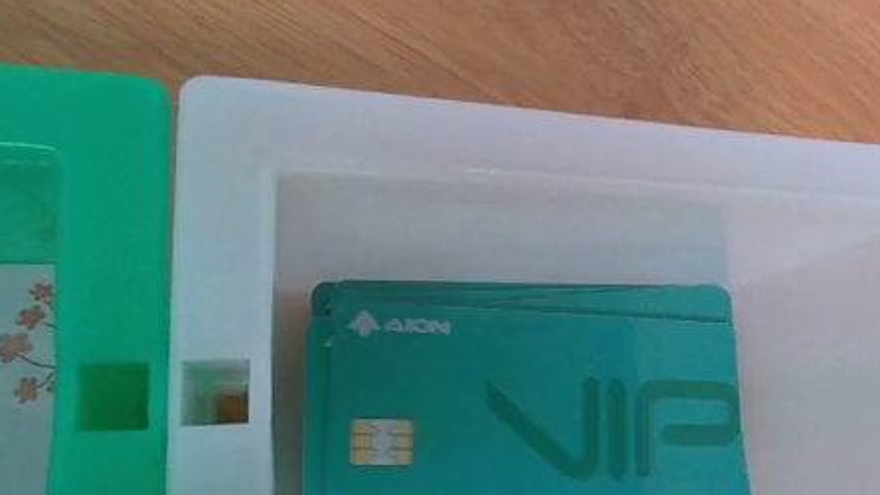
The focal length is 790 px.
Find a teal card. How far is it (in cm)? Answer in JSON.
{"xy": [546, 417], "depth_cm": 15.4}
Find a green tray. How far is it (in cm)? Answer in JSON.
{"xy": [43, 167], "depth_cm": 8.3}
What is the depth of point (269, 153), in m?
0.088
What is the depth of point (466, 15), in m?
0.186
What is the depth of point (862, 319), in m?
0.140
